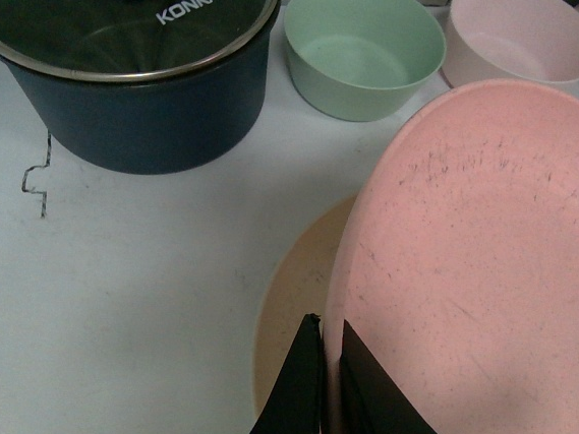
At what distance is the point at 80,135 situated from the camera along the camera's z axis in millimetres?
231

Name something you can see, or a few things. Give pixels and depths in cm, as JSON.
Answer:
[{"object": "pink plate", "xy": [472, 268], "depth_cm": 14.7}, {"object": "beige plate", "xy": [293, 290], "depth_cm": 21.1}]

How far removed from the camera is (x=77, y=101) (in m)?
0.200

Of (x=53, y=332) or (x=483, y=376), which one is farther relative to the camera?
(x=53, y=332)

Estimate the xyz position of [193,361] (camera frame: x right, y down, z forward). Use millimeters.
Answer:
(-50, 76, 209)

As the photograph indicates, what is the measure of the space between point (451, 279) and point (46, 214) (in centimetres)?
23.1

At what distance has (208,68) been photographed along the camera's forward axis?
20.3 cm

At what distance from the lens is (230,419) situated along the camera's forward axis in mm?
196

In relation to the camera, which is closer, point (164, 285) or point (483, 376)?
point (483, 376)

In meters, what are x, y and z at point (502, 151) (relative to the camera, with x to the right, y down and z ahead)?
(0.085, -0.026, 0.164)

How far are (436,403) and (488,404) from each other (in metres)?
0.022

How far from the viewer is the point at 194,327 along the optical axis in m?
0.218

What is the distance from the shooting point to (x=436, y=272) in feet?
0.457

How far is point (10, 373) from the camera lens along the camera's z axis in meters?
0.196

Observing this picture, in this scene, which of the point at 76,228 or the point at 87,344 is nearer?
the point at 87,344

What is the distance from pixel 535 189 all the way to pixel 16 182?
289mm

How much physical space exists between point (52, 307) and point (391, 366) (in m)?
0.186

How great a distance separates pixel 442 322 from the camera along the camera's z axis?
0.133 meters
